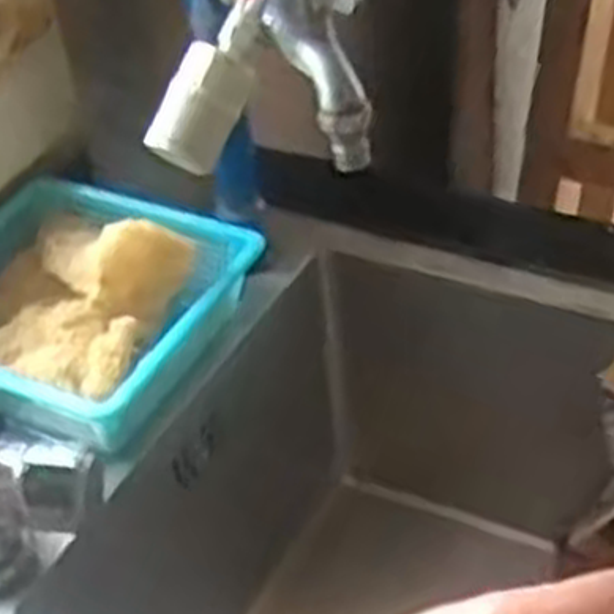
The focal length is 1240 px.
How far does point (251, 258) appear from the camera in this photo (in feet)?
2.206

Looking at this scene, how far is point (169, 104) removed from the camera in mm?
552

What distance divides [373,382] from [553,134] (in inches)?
11.31

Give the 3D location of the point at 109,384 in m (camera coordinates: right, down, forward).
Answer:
(-0.096, 0.038, 0.598)

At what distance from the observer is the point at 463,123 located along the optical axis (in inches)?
43.36

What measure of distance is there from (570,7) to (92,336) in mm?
495

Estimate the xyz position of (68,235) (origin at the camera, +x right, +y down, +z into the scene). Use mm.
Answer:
(-135, -40, 698)

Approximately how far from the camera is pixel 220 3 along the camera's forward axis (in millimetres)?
611

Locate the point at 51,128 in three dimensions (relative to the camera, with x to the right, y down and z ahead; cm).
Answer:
(-15.6, -10.9, 75.8)

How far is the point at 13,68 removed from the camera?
0.735m

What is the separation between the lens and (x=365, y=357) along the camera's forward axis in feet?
2.671

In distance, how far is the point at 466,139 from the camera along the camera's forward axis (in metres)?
1.105

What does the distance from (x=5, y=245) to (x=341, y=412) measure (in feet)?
0.875

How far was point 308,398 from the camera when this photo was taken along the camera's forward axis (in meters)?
0.894

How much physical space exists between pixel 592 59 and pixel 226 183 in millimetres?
382

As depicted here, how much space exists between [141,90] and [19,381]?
0.188 metres

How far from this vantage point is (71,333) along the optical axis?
0.624m
